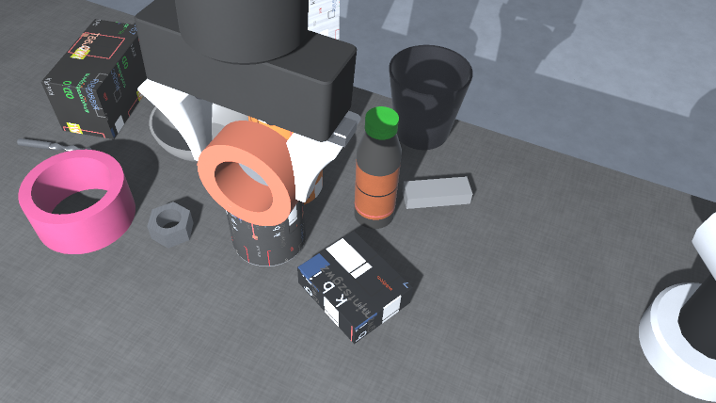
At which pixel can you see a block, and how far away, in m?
[437, 192], 0.651 m

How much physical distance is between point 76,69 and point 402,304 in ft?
1.453

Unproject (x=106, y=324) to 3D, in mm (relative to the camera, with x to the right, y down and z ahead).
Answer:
(-230, 112, 553)

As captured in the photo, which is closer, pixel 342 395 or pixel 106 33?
pixel 342 395

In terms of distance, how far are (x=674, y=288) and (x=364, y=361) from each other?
0.287 metres

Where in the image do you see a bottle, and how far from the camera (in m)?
(377, 169), 0.569 m

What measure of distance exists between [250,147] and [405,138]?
449 mm

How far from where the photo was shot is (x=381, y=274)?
0.566 m

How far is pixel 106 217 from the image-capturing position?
0.589 metres

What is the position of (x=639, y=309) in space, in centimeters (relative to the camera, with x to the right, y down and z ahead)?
(26.6, 10.2, 58.3)

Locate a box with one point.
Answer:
(354, 286)

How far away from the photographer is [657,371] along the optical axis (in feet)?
1.760

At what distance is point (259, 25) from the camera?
211 millimetres

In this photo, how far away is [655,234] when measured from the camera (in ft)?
2.112

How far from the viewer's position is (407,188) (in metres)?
0.653

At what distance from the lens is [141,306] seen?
567 mm

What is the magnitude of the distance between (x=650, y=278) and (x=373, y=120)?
0.317 meters

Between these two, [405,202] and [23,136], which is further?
[23,136]

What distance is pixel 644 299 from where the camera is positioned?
23.25 inches

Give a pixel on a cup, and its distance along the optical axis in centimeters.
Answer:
(431, 78), 72.1 centimeters

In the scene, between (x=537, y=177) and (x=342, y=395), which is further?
(x=537, y=177)
